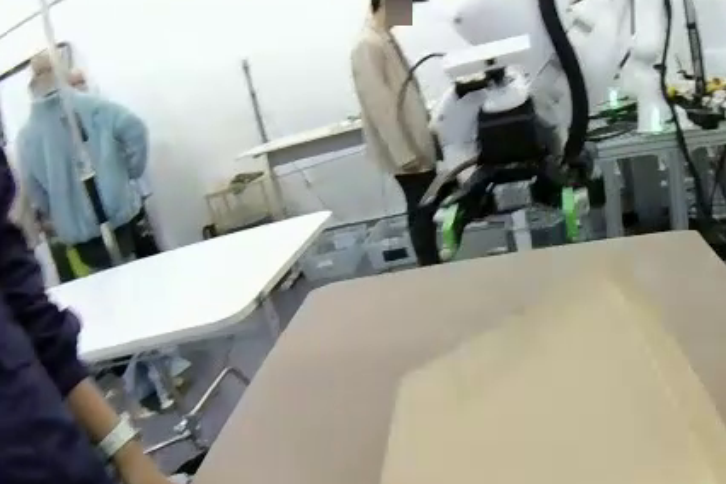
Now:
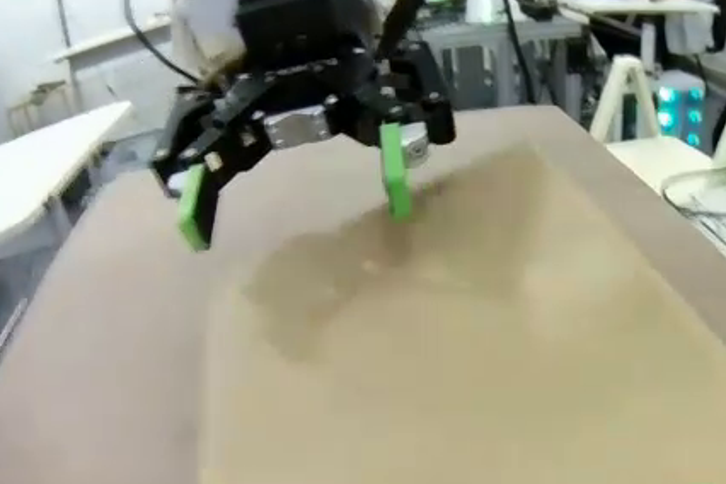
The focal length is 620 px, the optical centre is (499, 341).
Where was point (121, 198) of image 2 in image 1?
[329, 301]
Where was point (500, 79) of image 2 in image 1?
[672, 186]
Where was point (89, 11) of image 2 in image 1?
[284, 110]
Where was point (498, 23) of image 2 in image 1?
[667, 132]
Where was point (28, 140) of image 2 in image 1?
[237, 238]
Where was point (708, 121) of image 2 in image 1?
out of view
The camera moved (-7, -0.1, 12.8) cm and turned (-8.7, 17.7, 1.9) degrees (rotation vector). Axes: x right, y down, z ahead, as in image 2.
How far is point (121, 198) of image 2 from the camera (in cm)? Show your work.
Same point in image 1: (329, 301)
Lens distortion: too large to triangulate
Estimated depth ≈ 61.4 cm
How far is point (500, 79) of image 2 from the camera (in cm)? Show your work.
Same point in image 1: (672, 186)
Lens distortion: too large to triangulate
Estimated depth ≈ 212.8 cm
